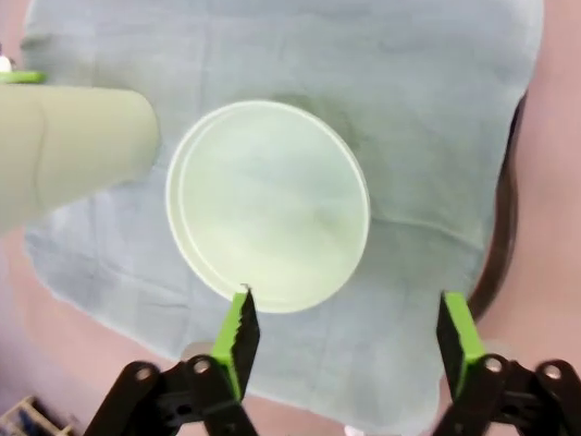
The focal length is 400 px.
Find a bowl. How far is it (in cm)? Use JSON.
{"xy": [268, 205], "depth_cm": 24.7}
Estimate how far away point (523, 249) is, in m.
0.23
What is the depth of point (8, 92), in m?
0.14
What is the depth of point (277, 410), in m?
0.30
